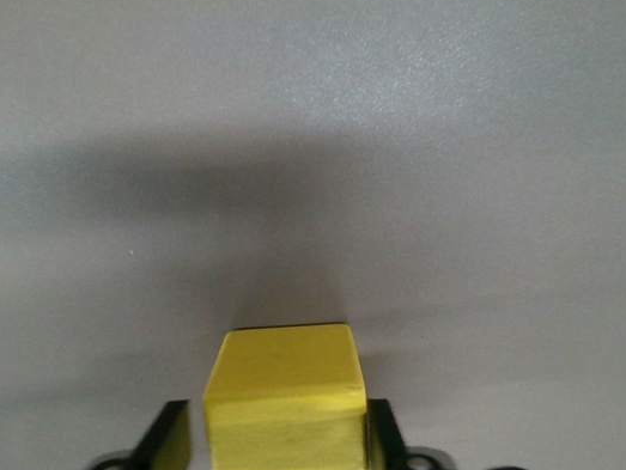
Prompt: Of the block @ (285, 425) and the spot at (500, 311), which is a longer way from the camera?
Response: the spot at (500, 311)

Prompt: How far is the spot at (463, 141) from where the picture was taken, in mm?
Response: about 168 mm

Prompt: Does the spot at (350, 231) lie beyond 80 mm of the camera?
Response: yep

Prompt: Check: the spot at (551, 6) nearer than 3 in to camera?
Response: nope

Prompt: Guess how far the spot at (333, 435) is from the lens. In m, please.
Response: about 0.139 m

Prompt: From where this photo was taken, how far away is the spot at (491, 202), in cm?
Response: about 17.3 cm

